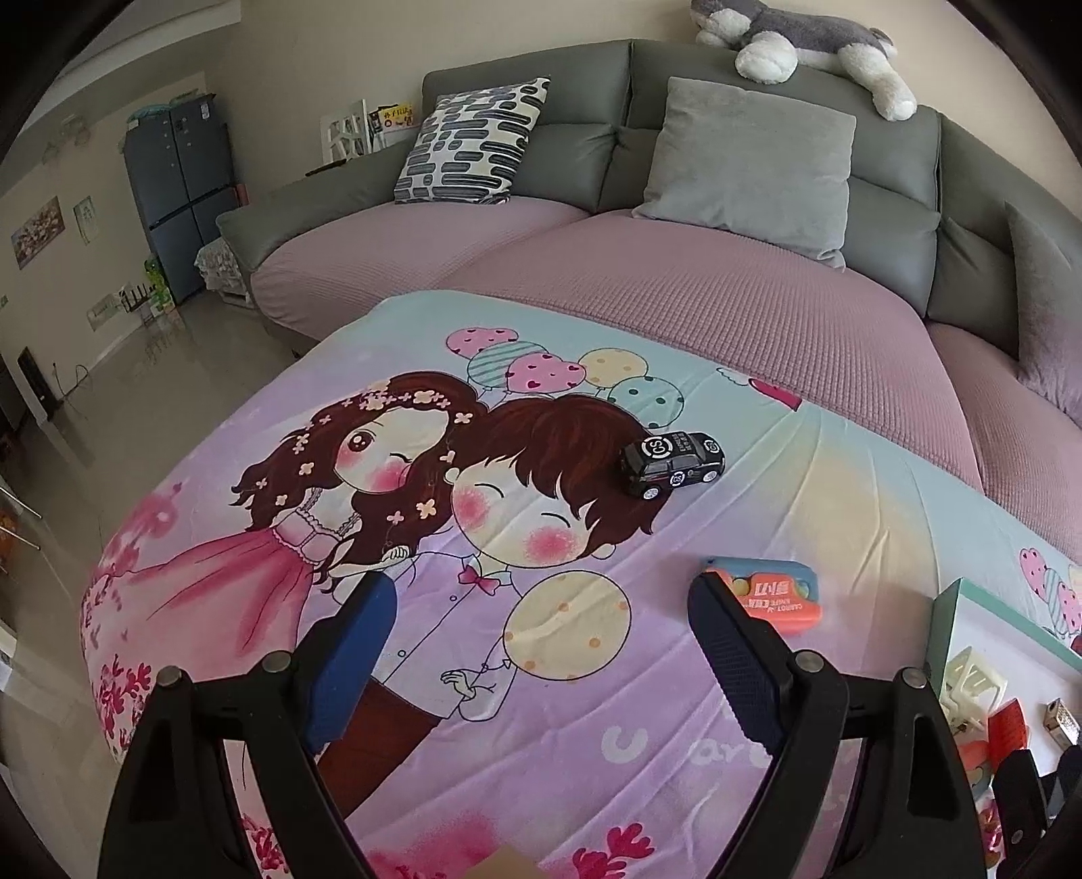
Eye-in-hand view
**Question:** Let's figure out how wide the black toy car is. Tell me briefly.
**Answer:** About 1.4 inches, judging by the image.

